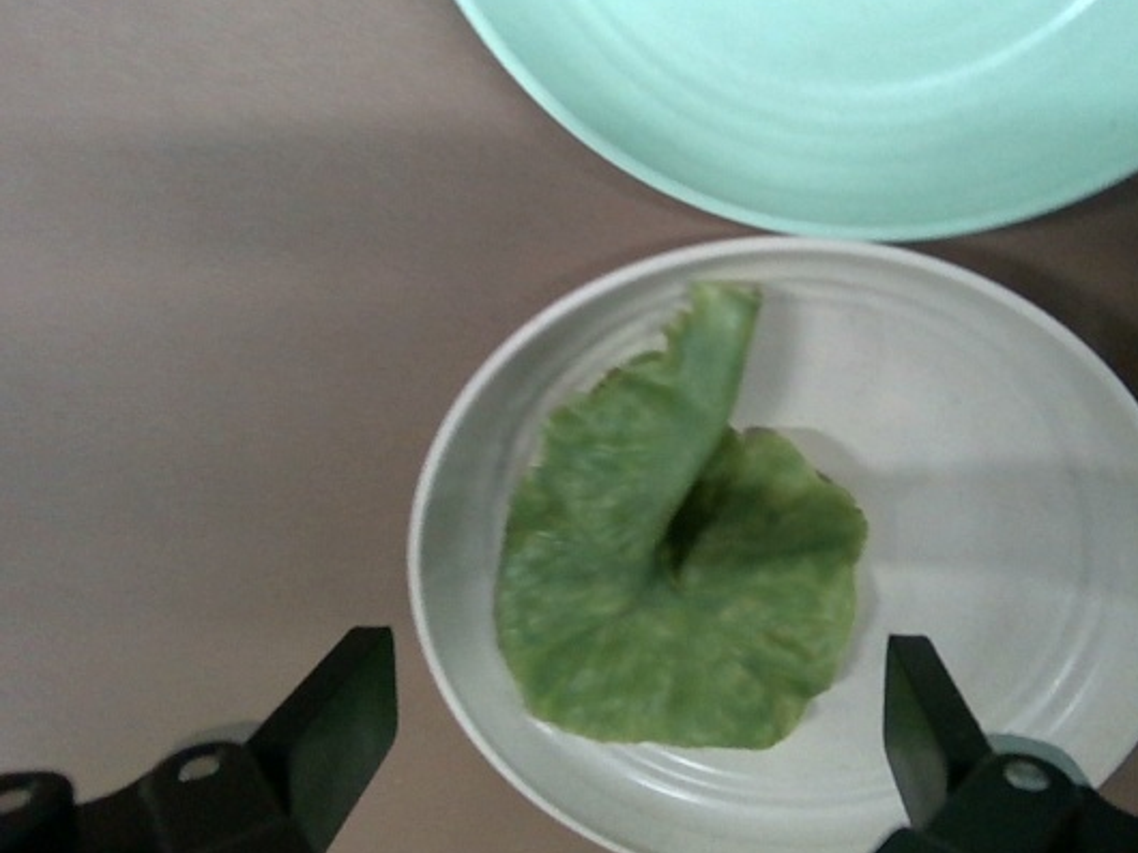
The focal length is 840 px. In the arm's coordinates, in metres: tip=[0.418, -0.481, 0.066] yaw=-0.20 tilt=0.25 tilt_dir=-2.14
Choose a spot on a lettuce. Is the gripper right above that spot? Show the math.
Lettuce: at (677, 576)
Where the gripper would land: (673, 529)
Offset right in the picture ≈ 0.000 m
Offset up in the picture ≈ -0.016 m
Picture right, in the arm's axes = (cos(yaw), sin(yaw)) = (cos(-0.20), sin(-0.20)) = (0.980, -0.199)
Picture up, in the arm's axes = (-sin(yaw), cos(yaw)) = (0.199, 0.980)
Move = offset right * picture right + offset up * picture up = 0.000 * (0.980, -0.199) + (-0.016) * (0.199, 0.980) = (-0.003, -0.016) m
New position = tip + move = (0.418, -0.481) + (-0.003, -0.016) = (0.415, -0.497) m
Distance to move = sqrt((-0.003)^2 + (-0.016)^2) = 0.016 m
Lined up (within 0.02 m)? 0.016 < 0.02, so yes
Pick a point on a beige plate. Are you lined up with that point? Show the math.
Beige plate: at (1031, 523)
Where the gripper would land: (673, 529)
Offset right in the picture ≈ 0.093 m
Offset up in the picture ≈ 0.000 m
Picture right, in the arm's axes = (cos(yaw), sin(yaw)) = (cos(-0.20), sin(-0.20)) = (0.980, -0.199)
Picture up, in the arm's axes = (-sin(yaw), cos(yaw)) = (0.199, 0.980)
Move = offset right * picture right + offset up * picture up = 0.093 * (0.980, -0.199) + 0.000 * (0.199, 0.980) = (0.091, -0.019) m
New position = tip + move = (0.418, -0.481) + (0.091, -0.019) = (0.509, -0.500) m
Distance to move = sqrt(0.091^2 + (-0.019)^2) = 0.093 m
Lined up (within 0.02 m)? 0.093 >= 0.02, so no
